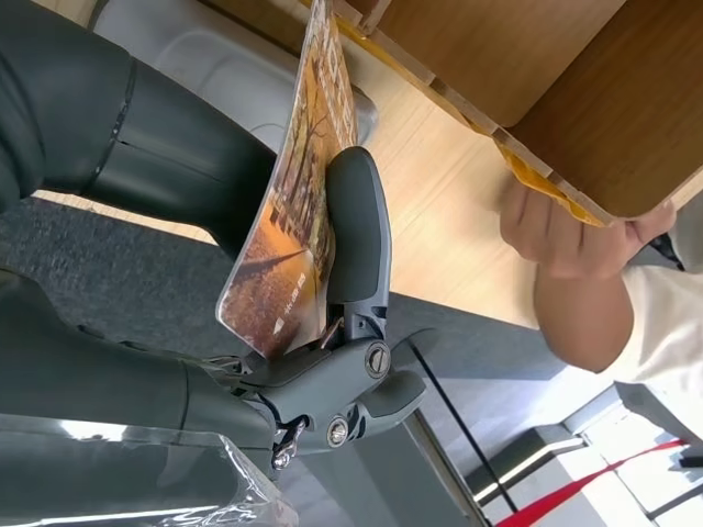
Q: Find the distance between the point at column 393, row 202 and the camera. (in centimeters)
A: About 31.6cm
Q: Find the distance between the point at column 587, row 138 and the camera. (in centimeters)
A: About 18.3cm
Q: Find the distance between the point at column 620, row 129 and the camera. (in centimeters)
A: About 17.5cm
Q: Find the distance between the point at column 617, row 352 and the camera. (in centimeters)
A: About 51.5cm
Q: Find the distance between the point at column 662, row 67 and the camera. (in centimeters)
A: About 16.9cm
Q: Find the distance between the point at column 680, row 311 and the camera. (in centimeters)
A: About 51.2cm
